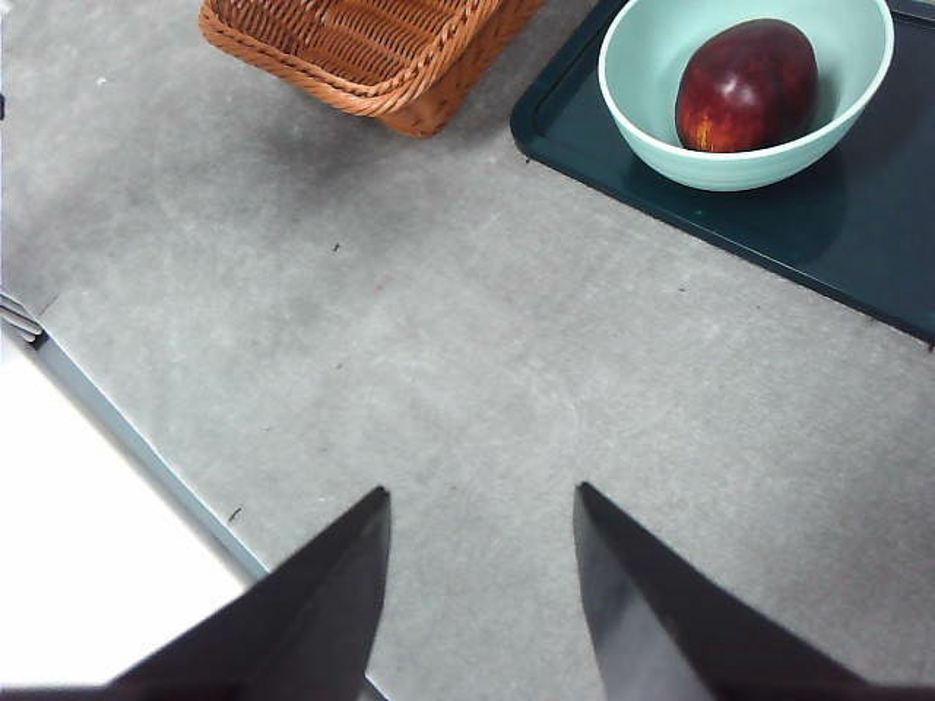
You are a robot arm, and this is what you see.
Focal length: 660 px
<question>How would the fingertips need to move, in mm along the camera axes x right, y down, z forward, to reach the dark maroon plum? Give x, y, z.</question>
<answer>[113, -143, 161]</answer>
